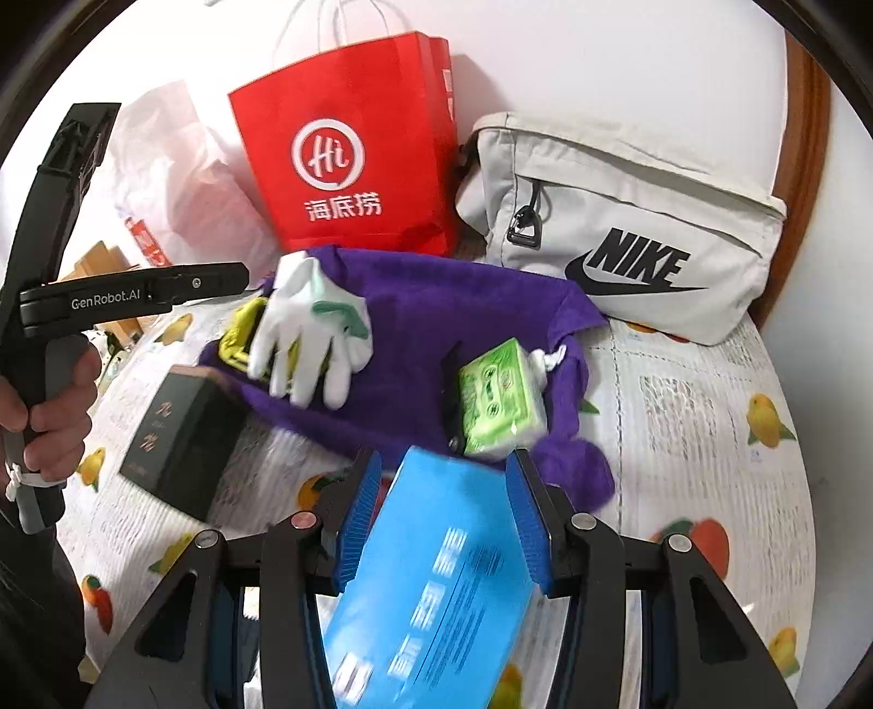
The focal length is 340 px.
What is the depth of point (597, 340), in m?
0.29
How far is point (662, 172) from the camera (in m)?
0.21
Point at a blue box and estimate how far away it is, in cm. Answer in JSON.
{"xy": [436, 573], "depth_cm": 13.5}
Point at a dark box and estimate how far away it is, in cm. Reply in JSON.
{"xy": [180, 437], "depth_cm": 19.3}
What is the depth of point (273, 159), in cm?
29.0
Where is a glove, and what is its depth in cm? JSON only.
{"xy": [305, 333], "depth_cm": 25.6}
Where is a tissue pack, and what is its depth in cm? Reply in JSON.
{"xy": [502, 398], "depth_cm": 21.2}
